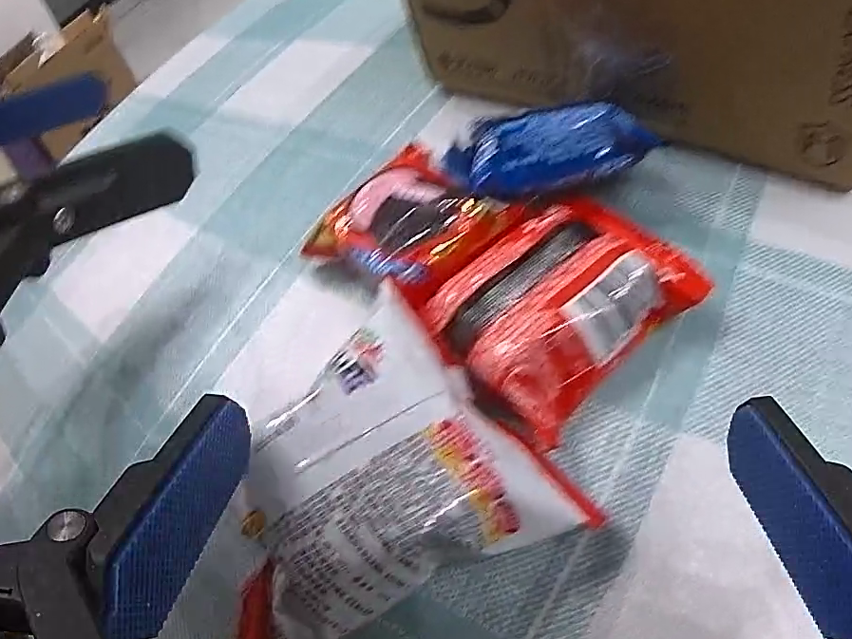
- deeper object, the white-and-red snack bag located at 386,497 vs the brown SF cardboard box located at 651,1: the brown SF cardboard box
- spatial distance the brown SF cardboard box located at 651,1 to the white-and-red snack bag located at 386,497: 16.6 cm
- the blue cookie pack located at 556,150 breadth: 2.8 cm
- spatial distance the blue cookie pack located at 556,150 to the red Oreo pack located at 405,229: 5.5 cm
